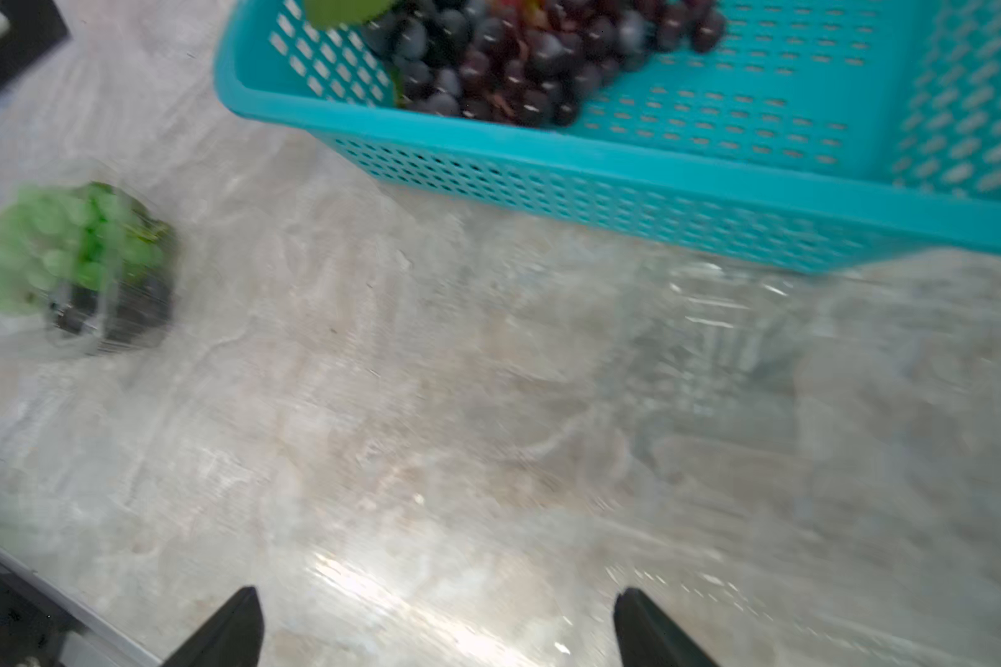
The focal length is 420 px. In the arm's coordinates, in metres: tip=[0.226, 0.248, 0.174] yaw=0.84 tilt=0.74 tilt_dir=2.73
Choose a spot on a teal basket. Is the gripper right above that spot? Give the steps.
Teal basket: at (866, 133)
Going straight down, the gripper lands at: (533, 529)
Error right in the image ~ 0.193 m
Error up in the image ~ 0.204 m
Image right, in the arm's axes = (cos(yaw), sin(yaw)) = (cos(0.84), sin(0.84)) = (0.667, 0.745)
Image up, in the arm's axes = (-sin(yaw), cos(yaw)) = (-0.745, 0.667)
Move = error right * image right + error up * image up = 0.193 * (0.667, 0.745) + 0.204 * (-0.745, 0.667) = (-0.023, 0.280) m
Goal = tip + move = (0.226, 0.248) + (-0.023, 0.280) = (0.203, 0.528) m
Distance to move = sqrt((-0.023)**2 + 0.280**2) = 0.281 m
Lined up (within 0.02 m)? 0.281 >= 0.02, so no
